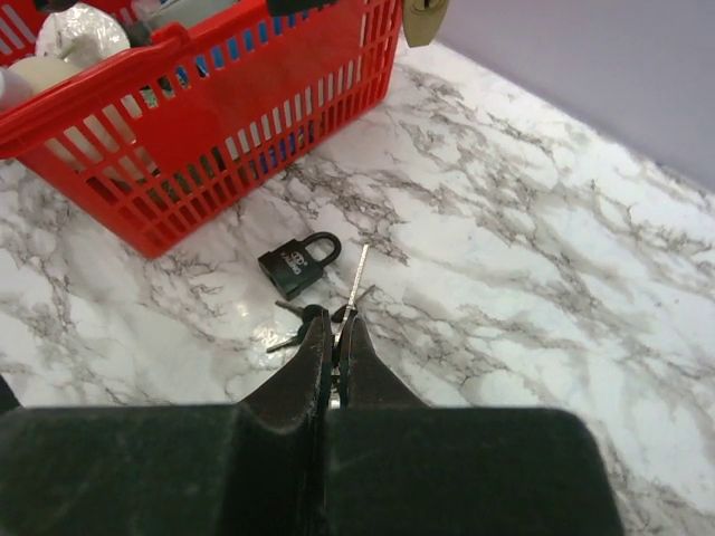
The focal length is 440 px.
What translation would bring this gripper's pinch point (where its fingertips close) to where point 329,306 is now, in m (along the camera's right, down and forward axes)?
(-0.028, 0.019, 0.322)

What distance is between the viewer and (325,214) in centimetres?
52.6

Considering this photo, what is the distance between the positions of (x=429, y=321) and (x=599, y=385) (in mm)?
176

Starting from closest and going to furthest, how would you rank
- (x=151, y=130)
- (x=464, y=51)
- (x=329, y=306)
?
(x=151, y=130) < (x=329, y=306) < (x=464, y=51)

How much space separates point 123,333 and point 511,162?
49.9 cm

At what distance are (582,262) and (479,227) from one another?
12.0 cm

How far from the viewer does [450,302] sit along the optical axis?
1.546 feet

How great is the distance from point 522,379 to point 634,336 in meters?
0.130

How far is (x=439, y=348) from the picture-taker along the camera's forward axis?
0.447 metres

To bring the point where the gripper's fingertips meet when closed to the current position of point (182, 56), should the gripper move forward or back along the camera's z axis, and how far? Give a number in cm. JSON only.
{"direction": "forward", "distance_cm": 17.6}

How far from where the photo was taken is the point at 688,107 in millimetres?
492

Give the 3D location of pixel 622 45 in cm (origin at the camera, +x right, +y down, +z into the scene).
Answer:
(30.1, -25.8, 49.6)

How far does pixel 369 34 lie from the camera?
47.6 cm

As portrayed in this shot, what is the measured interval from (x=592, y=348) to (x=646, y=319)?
7.1 centimetres

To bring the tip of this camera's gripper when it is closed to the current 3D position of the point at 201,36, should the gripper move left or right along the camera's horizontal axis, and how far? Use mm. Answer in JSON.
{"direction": "left", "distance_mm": 111}

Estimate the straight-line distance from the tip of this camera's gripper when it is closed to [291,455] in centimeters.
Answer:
10.3

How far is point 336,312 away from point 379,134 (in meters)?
0.260

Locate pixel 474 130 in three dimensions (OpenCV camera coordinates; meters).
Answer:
(0.153, -0.188, 0.587)

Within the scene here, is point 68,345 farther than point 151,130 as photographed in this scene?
Yes

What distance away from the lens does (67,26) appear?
0.441 m

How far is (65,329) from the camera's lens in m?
0.464

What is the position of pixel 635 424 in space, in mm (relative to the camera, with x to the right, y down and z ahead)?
(259, 146, 409)

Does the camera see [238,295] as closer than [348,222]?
Yes

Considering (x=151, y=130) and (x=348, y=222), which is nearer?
(x=151, y=130)

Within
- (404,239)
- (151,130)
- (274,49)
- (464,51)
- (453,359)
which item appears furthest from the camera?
(464,51)

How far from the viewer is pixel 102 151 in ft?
1.127

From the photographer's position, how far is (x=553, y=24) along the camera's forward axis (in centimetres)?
53.6
